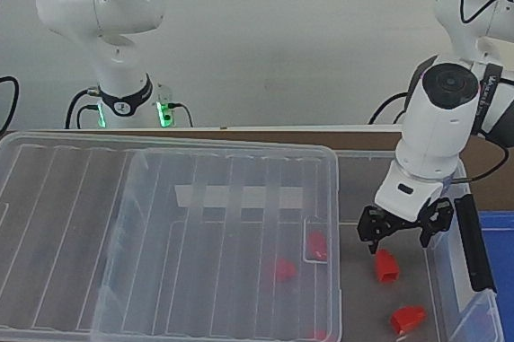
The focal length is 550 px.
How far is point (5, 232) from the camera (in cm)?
84.0
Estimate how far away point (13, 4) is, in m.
1.62
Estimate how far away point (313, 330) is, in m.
0.77
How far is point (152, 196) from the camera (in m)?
0.90
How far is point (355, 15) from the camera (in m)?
1.72
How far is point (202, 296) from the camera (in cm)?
79.8
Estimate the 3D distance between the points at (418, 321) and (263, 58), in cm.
118.5
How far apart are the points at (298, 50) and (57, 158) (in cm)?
107.8
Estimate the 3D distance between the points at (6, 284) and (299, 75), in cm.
133.8
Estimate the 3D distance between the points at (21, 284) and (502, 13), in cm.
101.2
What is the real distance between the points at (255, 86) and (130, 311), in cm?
131.8
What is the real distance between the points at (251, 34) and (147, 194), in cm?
103.1
